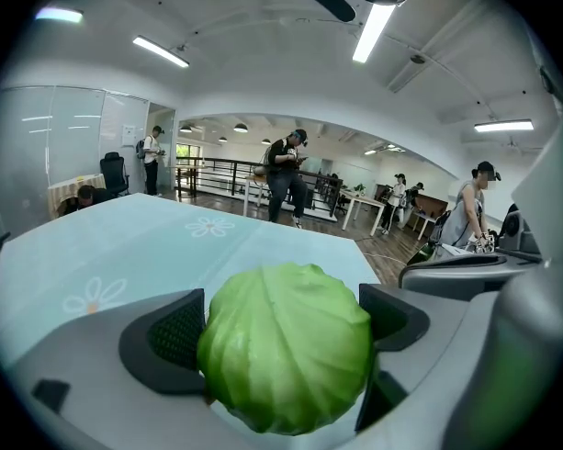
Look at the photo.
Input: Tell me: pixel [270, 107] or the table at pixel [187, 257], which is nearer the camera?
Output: table at pixel [187, 257]
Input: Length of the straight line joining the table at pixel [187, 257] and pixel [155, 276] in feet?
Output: 0.3
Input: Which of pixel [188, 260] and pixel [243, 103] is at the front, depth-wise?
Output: pixel [188, 260]
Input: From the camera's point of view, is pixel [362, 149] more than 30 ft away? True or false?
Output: False
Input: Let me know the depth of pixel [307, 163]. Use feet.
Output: 17.0
